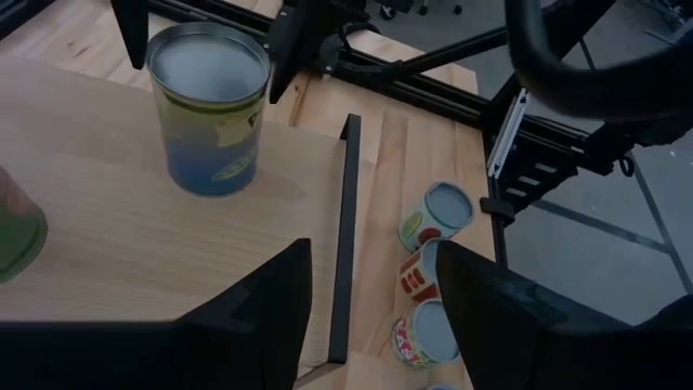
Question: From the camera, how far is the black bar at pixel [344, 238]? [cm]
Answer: 24.0

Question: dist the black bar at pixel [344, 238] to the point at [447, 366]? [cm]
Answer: 25.9

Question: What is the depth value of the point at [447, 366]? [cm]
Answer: 40.1

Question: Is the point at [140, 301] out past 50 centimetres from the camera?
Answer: no

